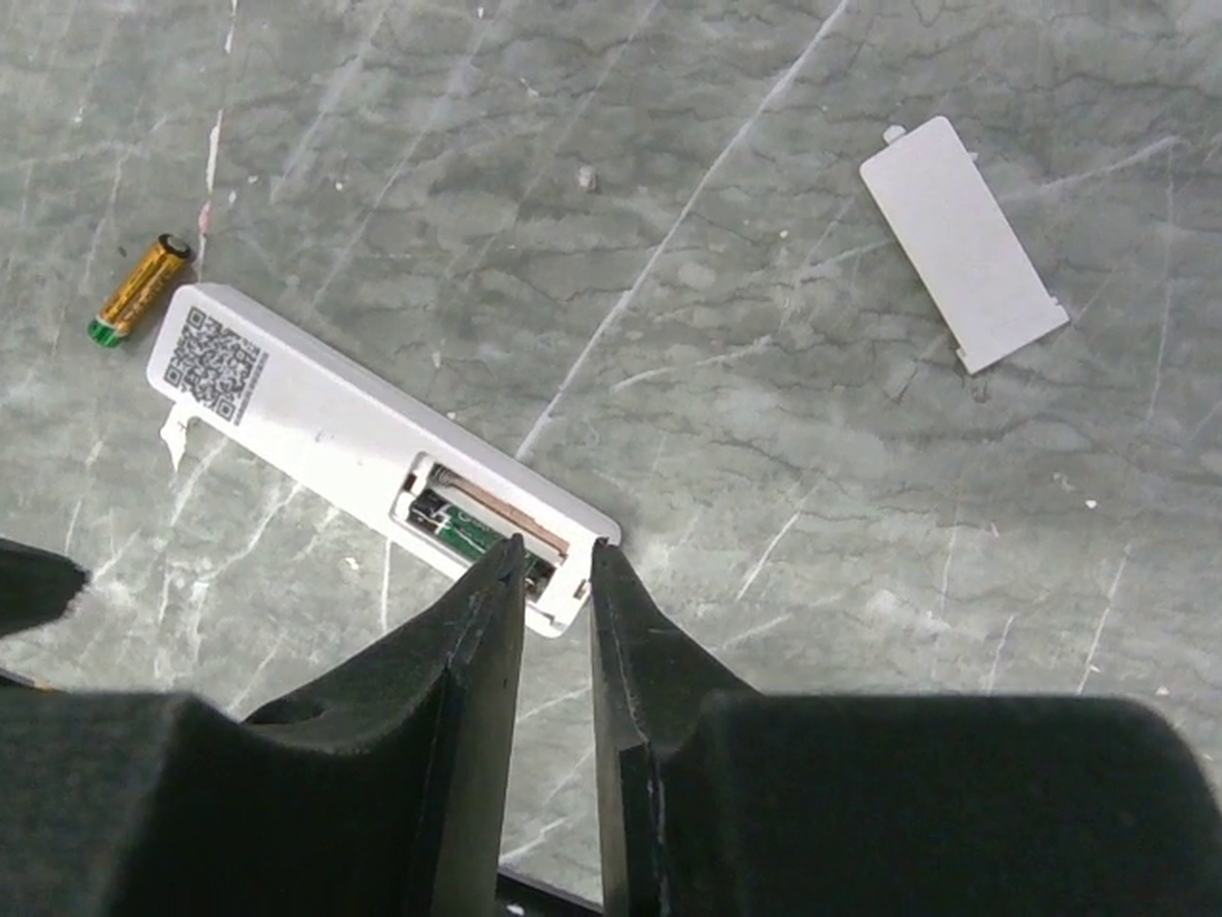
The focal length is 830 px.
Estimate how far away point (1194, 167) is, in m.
0.20
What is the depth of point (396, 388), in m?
0.25
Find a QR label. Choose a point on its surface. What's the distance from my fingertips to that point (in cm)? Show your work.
Where the fingertips would meet: at (553, 559), depth: about 14.9 cm
QR label: at (214, 371), depth: about 24.3 cm
Forward = object depth - fingertip depth = 24.3 - 14.9 = 9.4 cm
Right of the fingertips: about -10.3 cm
Down from the fingertips: about -4.3 cm
Straight-line distance = sqrt(forward^2 + right^2 + down^2) = sqrt(9.4^2 + (-10.3)^2 + (-4.3)^2) = 14.6 cm
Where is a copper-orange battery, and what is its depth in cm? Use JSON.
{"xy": [168, 256], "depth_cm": 25.3}
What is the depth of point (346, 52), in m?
0.24
